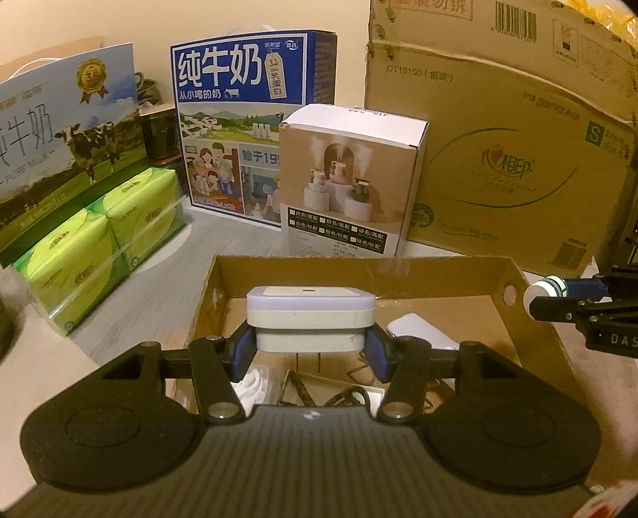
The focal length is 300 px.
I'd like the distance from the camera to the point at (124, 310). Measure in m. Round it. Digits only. 0.30
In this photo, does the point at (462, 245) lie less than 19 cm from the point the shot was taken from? Nope.
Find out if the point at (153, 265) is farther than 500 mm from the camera Nope.
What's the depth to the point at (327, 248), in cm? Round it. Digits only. 33
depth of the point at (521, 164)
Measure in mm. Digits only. 297
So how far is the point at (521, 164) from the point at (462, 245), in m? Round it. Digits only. 0.15
